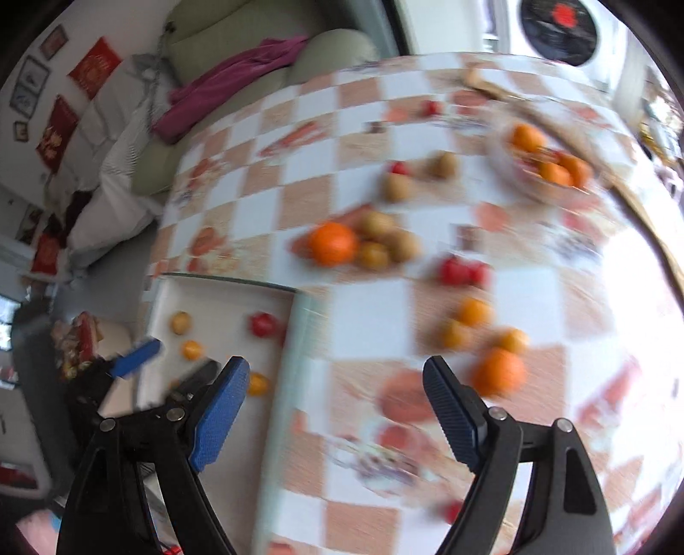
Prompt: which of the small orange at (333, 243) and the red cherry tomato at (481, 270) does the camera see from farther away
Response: small orange

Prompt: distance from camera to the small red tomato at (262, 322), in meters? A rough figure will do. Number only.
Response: 0.21

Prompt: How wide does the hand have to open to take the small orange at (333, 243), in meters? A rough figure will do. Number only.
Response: 0.04

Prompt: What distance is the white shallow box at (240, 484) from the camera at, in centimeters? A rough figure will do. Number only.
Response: 19

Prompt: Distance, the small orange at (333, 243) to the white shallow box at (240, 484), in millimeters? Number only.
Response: 241

